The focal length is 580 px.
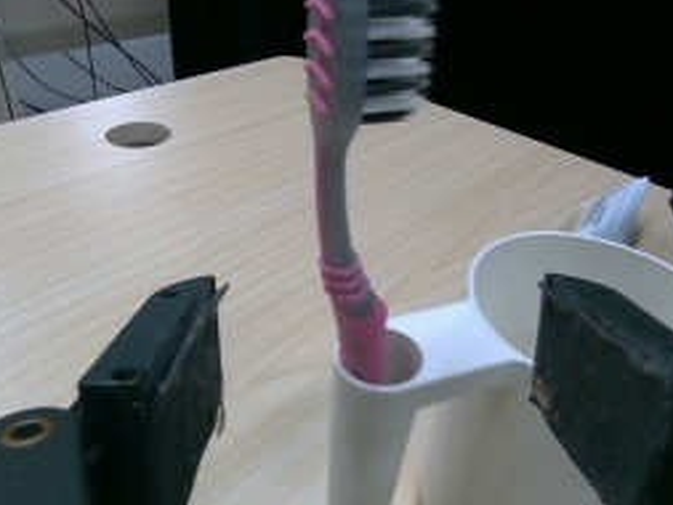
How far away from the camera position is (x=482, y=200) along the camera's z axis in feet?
1.357

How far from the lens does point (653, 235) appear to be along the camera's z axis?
0.396 metres

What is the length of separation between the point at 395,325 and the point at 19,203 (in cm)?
30.8

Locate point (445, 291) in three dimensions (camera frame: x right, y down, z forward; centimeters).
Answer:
(6.1, 2.2, 32.2)

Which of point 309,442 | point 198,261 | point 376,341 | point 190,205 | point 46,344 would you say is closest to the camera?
point 376,341

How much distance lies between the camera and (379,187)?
16.35 inches

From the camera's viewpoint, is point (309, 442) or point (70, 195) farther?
point (70, 195)

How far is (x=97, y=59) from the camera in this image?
1932 millimetres

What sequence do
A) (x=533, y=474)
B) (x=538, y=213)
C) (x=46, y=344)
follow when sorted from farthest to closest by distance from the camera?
(x=538, y=213), (x=46, y=344), (x=533, y=474)

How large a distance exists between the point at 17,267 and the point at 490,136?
386 mm

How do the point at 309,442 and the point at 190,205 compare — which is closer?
the point at 309,442

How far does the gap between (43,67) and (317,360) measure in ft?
6.888

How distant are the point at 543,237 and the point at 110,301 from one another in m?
0.212

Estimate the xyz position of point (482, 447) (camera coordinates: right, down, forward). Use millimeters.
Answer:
(42, 57, 165)

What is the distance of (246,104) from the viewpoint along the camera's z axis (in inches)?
20.73

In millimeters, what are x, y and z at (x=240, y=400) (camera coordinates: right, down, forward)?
(-41, 64, 246)

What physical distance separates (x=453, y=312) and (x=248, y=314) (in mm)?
159

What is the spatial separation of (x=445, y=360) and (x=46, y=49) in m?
1.760

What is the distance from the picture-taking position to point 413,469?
0.225 metres

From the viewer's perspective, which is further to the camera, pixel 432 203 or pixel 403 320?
pixel 432 203

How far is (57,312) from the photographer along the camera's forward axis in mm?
283

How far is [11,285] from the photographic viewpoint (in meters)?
0.297

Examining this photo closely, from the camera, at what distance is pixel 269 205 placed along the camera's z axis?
38.2cm
